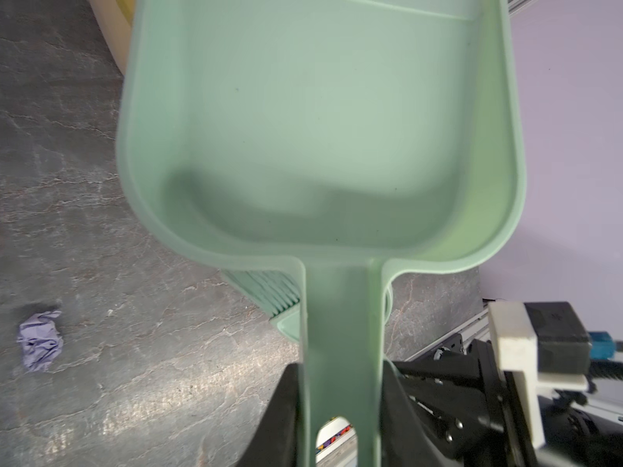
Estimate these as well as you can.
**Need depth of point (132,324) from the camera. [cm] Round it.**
28 cm.

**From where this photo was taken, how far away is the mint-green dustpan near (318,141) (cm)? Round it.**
11 cm.

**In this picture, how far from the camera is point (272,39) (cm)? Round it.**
11 cm.

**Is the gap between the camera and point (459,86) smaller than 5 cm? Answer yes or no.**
No.

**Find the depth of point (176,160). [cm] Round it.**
11 cm.

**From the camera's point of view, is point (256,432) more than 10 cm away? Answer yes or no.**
No.

